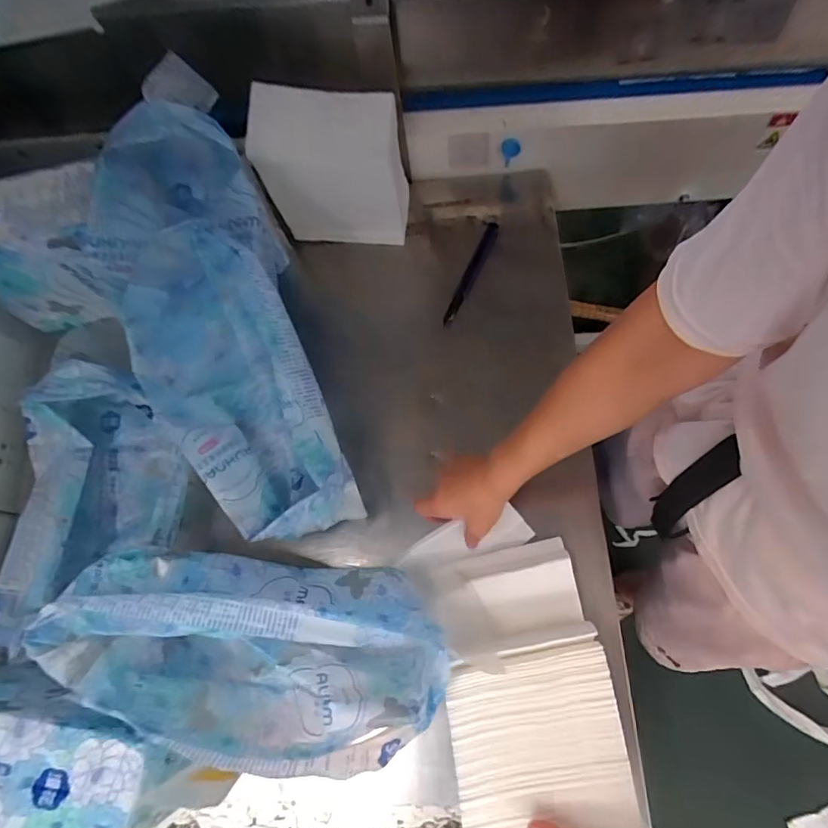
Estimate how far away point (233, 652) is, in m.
0.41
